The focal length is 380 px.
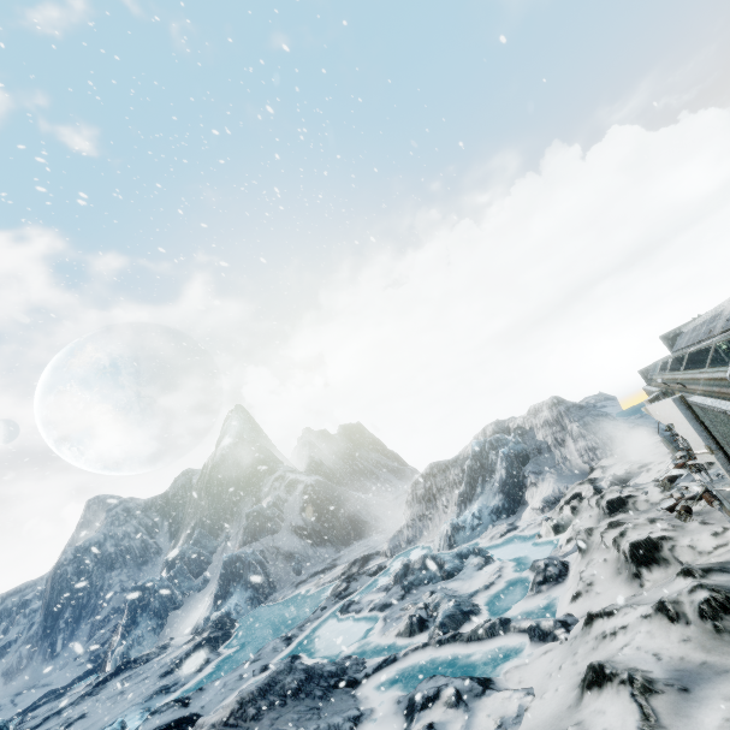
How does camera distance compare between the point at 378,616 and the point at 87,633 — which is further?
the point at 87,633

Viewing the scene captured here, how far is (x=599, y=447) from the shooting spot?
24.4 m

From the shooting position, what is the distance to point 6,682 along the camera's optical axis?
6882 cm

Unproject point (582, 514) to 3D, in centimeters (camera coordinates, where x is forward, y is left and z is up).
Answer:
(1680, -934, -648)

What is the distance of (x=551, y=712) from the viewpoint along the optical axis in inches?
281

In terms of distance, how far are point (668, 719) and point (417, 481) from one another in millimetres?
31669

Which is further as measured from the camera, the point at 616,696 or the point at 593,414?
the point at 593,414

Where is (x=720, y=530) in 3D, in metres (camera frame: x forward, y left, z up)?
(9.15, -8.28, -3.90)

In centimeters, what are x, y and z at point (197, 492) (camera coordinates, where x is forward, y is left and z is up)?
(7184, 3139, -2414)

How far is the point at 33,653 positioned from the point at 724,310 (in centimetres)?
10995

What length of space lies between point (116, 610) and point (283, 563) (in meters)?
46.9

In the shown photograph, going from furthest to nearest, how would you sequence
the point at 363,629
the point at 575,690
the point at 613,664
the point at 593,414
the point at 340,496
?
the point at 340,496
the point at 593,414
the point at 363,629
the point at 575,690
the point at 613,664

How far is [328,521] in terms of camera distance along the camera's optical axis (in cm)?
5265

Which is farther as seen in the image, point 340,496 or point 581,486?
point 340,496

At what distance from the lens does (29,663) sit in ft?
231

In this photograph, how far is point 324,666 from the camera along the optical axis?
13376 millimetres

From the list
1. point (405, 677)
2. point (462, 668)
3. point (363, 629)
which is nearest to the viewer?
point (462, 668)

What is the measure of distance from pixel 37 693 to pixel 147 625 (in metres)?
23.9

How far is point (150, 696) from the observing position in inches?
891

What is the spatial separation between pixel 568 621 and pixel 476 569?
8.32m

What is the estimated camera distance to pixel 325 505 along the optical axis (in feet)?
180

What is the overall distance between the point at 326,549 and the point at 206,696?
3220 cm

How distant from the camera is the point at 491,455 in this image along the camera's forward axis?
30065mm
